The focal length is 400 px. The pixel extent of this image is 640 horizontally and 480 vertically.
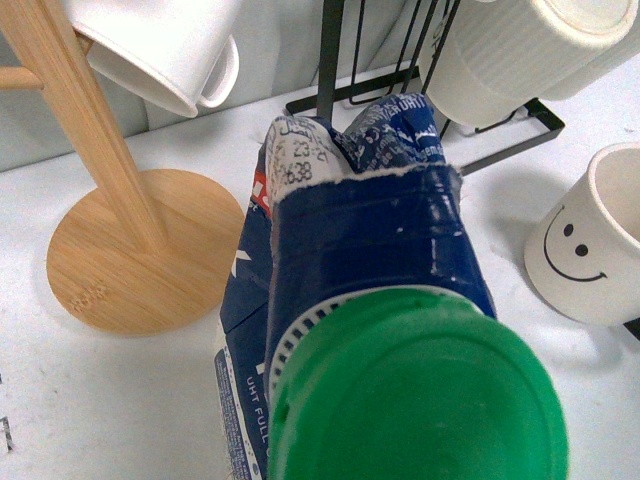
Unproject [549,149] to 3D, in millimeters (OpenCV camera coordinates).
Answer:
(213, -89, 367)

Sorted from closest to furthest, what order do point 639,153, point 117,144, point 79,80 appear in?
point 79,80, point 117,144, point 639,153

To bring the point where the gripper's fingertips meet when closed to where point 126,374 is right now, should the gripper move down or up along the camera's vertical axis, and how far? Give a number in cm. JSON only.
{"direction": "down", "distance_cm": 5.3}

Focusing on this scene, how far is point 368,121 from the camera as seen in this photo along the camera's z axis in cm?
7.0

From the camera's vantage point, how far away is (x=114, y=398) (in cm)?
22.3

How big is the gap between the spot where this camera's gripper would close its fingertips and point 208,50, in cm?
15.2

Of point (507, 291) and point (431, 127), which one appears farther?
point (507, 291)

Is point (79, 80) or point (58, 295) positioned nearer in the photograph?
point (79, 80)

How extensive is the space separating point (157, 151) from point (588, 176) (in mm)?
300

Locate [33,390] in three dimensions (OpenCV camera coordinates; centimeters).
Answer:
(-16.0, 8.1, 22.1)

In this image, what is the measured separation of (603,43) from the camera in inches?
7.69

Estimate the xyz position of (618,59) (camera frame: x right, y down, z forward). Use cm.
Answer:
(19.4, -12.1, 25.7)

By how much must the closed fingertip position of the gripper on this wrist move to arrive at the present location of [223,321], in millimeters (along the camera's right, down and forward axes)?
(-41, 4, 31)

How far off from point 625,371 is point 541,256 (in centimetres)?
9.1

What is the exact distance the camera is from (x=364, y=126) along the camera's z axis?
69mm

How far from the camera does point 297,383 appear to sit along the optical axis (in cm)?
6.0

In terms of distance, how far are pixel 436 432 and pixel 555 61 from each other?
21.9cm

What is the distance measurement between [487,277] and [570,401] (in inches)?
3.60

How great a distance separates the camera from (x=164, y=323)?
23.6 cm

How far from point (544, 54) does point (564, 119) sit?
0.23 m

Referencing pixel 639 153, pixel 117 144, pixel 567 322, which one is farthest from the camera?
pixel 567 322

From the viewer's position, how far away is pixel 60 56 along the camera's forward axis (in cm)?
14.3

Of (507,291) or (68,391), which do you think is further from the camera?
(507,291)

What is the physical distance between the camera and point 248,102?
356 mm

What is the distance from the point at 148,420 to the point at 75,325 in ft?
0.25

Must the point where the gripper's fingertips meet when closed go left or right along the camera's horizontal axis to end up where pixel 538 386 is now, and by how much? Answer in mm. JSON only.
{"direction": "right", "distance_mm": 24}

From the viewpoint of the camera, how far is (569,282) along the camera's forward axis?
25.0cm
